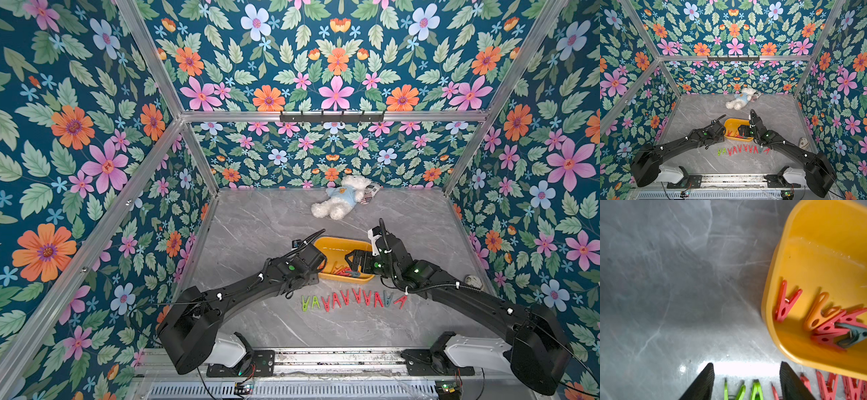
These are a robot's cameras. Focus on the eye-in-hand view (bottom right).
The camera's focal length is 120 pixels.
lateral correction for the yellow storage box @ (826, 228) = Right.
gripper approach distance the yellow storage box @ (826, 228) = 11.2 centimetres.
